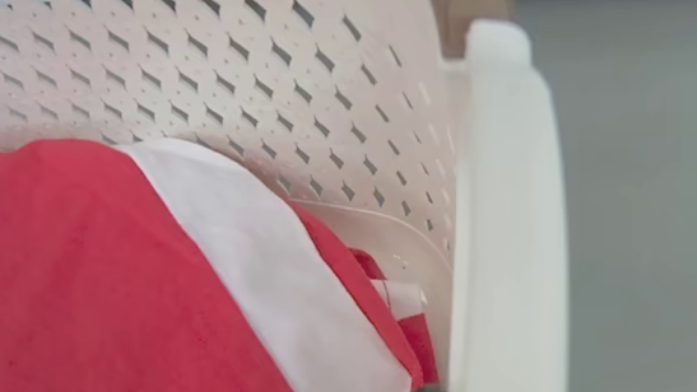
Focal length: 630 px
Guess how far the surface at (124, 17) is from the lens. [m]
0.176 meters, roughly.
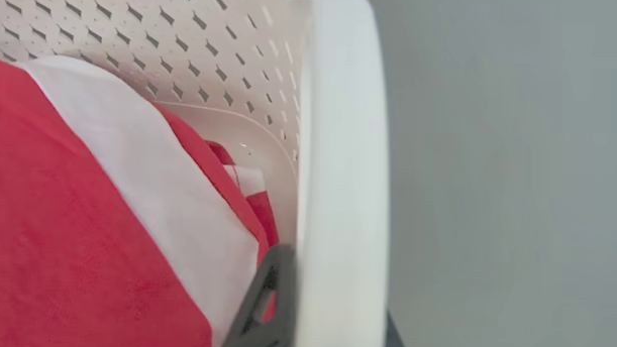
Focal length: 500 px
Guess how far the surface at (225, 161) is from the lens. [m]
0.195 meters, roughly.
